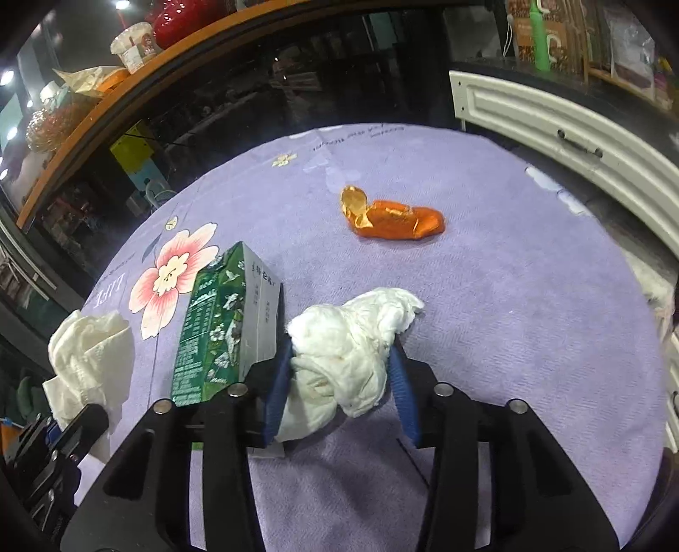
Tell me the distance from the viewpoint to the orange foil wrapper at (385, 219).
About 16.2 cm.
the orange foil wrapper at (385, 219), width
About 2.5 cm.
